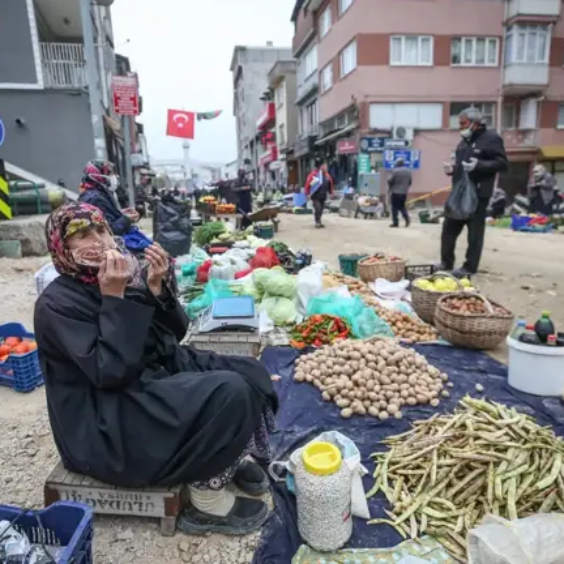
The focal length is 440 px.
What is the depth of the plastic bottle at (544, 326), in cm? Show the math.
Opposite edges: (542, 312), (551, 343)
Physical span: about 22.4 cm
Span in pixels = sqrt((551 - 542)^2 + (343 - 312)^2) = 32 px
Depth = focal length * physical span / span in pixels = 440 * 22.4 / 32 = 308.0 cm
